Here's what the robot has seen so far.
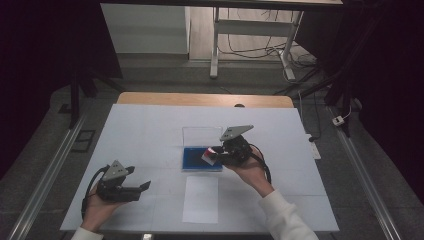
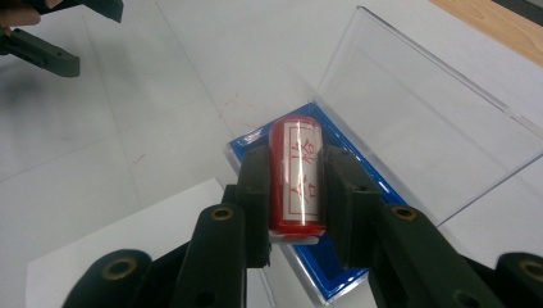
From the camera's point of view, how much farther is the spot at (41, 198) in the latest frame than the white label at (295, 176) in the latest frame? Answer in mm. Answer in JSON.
{"answer_mm": 134}
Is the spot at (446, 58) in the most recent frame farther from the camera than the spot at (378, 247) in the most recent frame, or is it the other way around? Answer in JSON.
{"answer": "spot at (446, 58) in the most recent frame"}
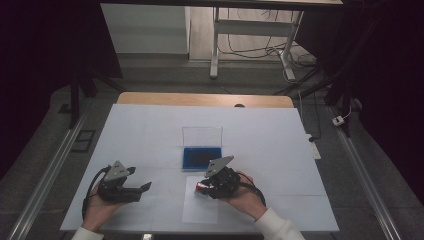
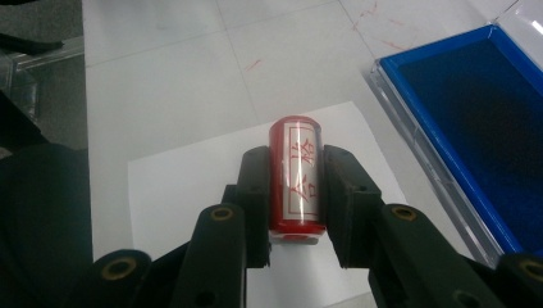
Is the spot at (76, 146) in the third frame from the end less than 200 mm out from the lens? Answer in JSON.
{"answer": false}
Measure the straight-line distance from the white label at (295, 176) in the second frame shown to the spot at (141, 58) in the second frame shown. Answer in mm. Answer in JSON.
{"answer_mm": 291}
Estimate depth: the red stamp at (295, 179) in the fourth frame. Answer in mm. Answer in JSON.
{"answer_mm": 90}
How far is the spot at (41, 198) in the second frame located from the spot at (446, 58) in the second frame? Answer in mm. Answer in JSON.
{"answer_mm": 401}
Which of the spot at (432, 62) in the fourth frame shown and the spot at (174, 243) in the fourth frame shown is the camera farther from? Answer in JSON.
{"answer": "spot at (432, 62) in the fourth frame shown"}
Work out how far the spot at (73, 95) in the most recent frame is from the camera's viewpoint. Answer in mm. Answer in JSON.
{"answer_mm": 1009}
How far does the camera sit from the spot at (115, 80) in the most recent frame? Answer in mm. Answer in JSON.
{"answer_mm": 194}
